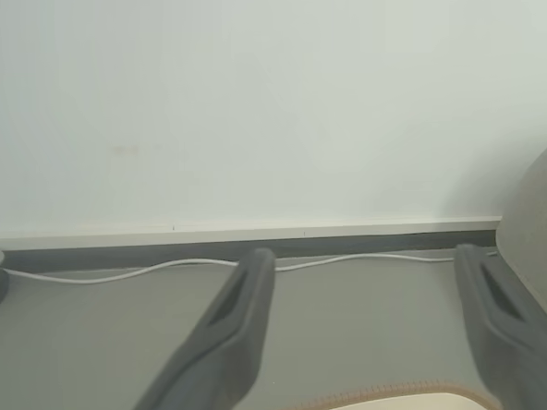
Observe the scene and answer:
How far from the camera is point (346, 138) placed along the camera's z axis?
709 millimetres

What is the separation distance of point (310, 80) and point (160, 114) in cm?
21.1

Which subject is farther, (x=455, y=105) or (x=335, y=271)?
(x=335, y=271)

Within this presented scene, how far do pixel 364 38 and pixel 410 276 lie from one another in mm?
426

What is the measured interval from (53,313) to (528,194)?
0.72 meters

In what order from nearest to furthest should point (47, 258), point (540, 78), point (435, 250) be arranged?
point (540, 78) < point (47, 258) < point (435, 250)

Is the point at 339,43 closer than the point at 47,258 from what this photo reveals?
Yes

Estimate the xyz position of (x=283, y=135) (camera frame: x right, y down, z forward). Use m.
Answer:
(0.018, -0.105, 0.699)

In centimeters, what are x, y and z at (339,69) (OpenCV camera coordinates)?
(9.5, -19.3, 64.5)

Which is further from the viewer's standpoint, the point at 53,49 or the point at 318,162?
the point at 318,162

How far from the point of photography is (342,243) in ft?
2.72

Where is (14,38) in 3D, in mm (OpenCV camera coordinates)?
(-294, -192, 592)

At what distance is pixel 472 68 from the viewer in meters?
0.66

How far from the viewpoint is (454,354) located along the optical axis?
65.5 cm

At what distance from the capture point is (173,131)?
68.1 centimetres

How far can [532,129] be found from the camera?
0.73 meters

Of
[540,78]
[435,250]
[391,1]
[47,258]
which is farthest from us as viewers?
[435,250]

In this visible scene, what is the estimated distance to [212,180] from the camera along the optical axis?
2.406 ft

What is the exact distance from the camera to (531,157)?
0.77 meters

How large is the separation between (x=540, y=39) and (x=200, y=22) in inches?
19.48

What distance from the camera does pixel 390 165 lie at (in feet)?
2.46

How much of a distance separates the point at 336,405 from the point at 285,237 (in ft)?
1.32

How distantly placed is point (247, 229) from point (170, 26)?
0.33 m
